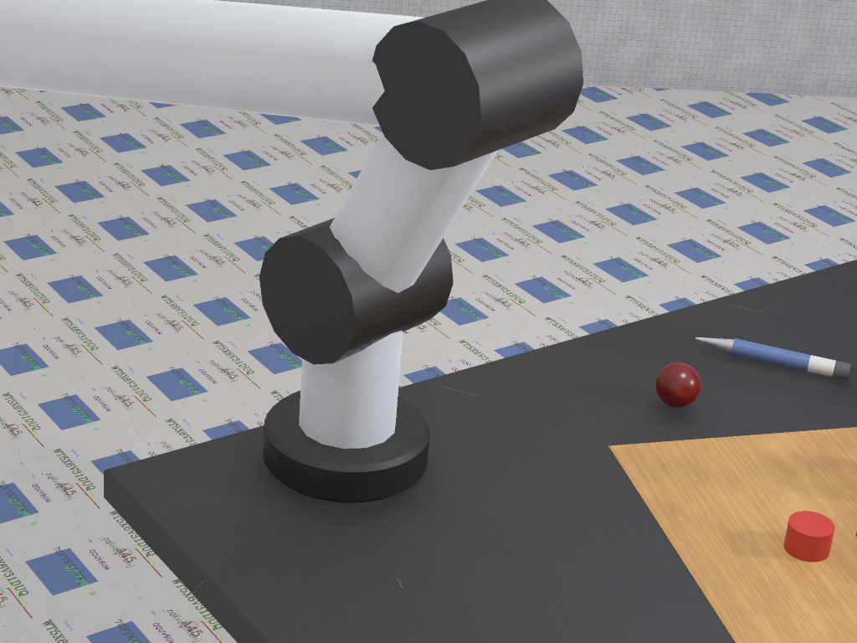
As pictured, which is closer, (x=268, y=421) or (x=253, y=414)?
(x=268, y=421)

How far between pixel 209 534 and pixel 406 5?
9.347ft

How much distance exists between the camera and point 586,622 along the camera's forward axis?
1315mm

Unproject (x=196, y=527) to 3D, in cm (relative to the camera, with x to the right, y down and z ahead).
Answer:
(-17.6, 15.7, 138.3)

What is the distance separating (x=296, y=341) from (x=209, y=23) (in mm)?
253

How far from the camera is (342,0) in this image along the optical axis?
4070 mm

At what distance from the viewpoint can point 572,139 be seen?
3899 mm

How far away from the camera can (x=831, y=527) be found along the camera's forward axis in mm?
1406

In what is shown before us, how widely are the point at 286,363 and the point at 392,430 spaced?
4.906 feet

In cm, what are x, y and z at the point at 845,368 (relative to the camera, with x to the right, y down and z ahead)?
(38.1, 4.3, 166.3)

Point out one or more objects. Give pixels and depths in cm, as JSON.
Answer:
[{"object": "marker", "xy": [782, 357], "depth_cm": 167.8}]

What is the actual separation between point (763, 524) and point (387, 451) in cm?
30.5

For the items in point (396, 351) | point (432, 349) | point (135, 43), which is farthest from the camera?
point (432, 349)

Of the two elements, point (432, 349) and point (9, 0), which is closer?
point (9, 0)

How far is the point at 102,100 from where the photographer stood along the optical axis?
3892mm

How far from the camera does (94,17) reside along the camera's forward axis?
4.348 ft

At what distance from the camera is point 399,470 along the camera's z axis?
4.689 ft

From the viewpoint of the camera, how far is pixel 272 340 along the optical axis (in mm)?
3003
